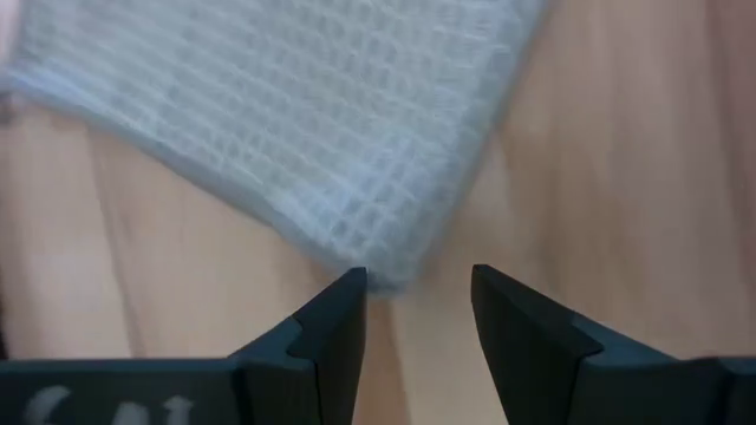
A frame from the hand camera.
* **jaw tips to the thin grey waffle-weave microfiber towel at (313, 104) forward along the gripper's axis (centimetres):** 4.1
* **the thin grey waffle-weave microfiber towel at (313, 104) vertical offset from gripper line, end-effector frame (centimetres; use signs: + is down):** -4.7
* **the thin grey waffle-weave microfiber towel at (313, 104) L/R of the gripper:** left
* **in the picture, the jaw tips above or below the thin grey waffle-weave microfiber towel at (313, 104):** below
